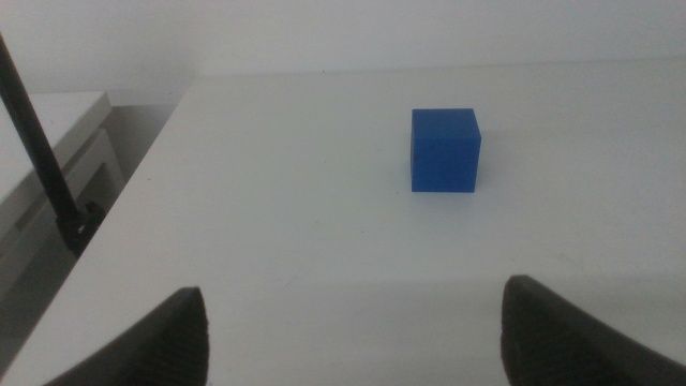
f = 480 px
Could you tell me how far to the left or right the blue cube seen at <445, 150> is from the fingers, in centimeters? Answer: For the blue cube seen at <445, 150>: 7.2 centimeters right.
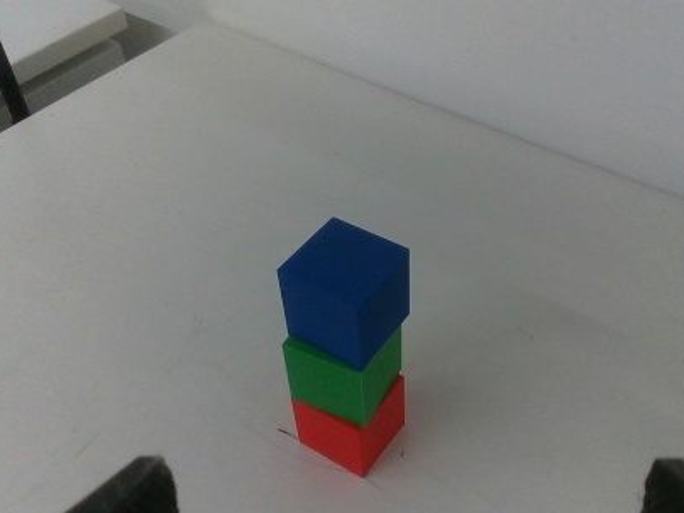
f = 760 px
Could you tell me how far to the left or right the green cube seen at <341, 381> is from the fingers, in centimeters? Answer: For the green cube seen at <341, 381>: 2.5 centimeters left.
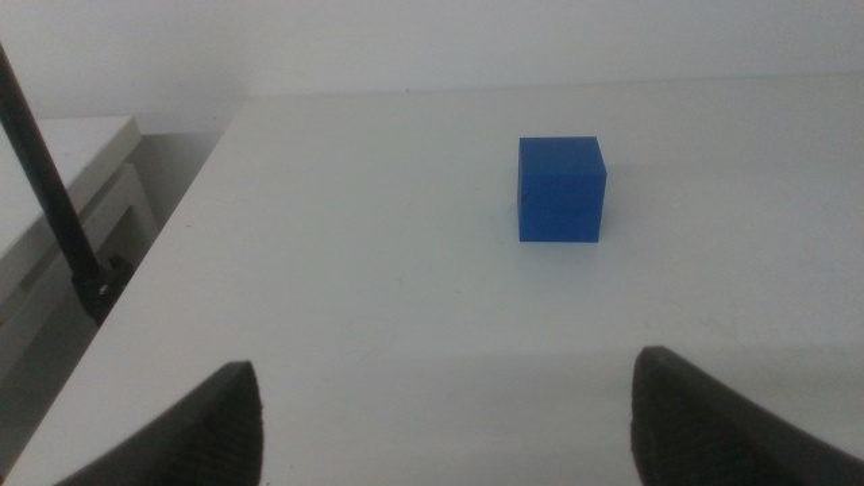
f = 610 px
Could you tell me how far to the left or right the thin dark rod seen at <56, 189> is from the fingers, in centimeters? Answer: For the thin dark rod seen at <56, 189>: 24.9 centimeters left.
